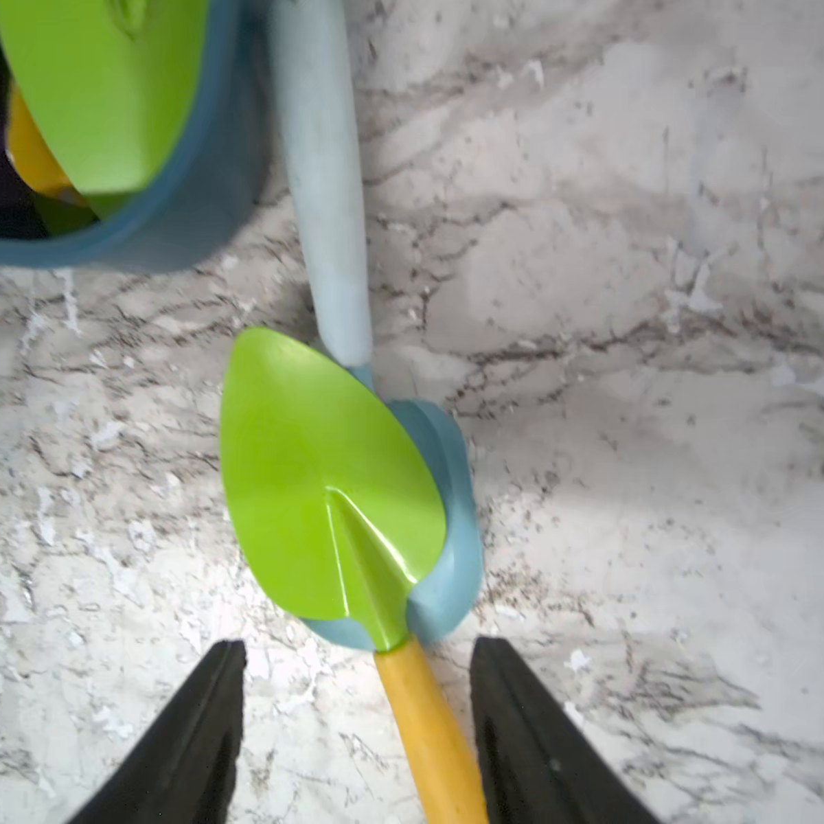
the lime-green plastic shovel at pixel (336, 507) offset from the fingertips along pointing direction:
0.067 m.
